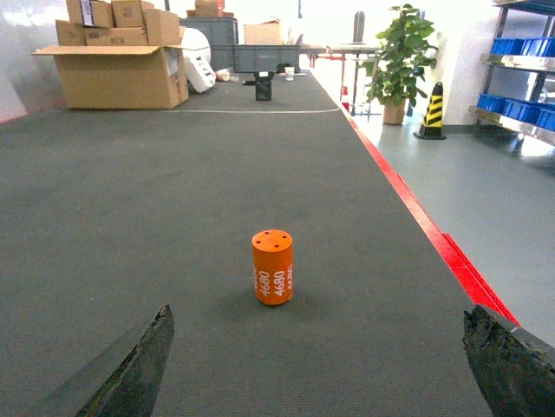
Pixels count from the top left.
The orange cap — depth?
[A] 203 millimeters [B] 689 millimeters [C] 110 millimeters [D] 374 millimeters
D

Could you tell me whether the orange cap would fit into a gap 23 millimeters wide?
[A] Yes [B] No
B

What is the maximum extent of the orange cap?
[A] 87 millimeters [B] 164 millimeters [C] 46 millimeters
A

